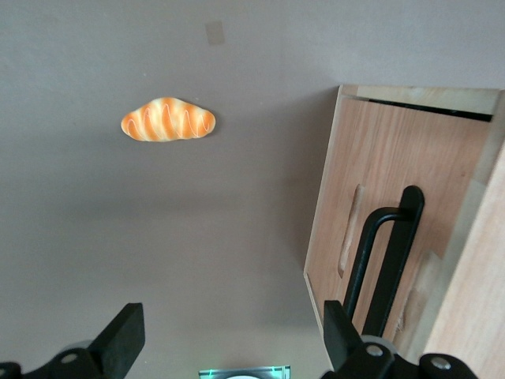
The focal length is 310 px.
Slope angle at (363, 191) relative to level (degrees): 89
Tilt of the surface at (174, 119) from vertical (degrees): 79
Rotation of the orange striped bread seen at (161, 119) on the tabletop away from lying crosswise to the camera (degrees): 0
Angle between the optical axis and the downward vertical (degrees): 19
